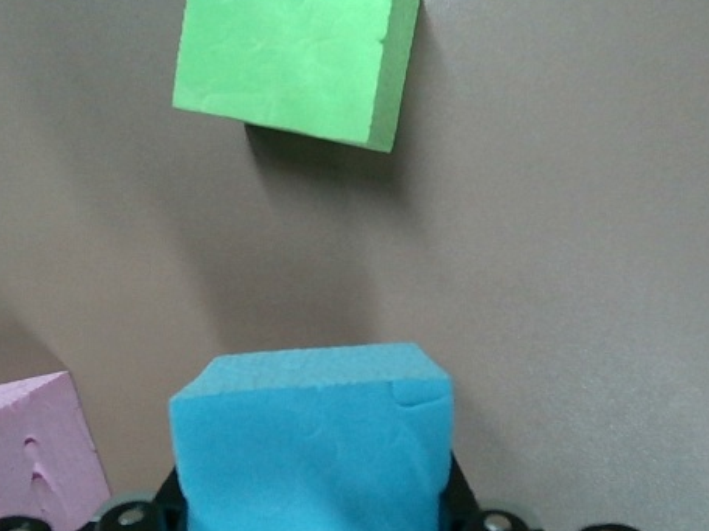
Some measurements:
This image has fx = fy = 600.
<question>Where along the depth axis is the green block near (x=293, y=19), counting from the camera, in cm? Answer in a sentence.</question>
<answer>The green block near (x=293, y=19) appears at a camera distance of 16.8 centimetres.</answer>
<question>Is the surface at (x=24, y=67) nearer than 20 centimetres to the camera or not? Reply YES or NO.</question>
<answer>NO</answer>
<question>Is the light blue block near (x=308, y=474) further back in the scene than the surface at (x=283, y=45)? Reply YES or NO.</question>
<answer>NO</answer>
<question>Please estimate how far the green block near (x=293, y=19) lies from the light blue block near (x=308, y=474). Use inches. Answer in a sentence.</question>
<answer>The vector from the green block near (x=293, y=19) to the light blue block near (x=308, y=474) has a length of 4.8 inches.</answer>
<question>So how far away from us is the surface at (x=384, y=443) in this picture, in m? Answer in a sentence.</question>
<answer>The surface at (x=384, y=443) sits 0.124 metres from the camera.</answer>
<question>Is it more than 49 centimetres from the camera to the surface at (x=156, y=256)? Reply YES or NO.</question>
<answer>NO</answer>
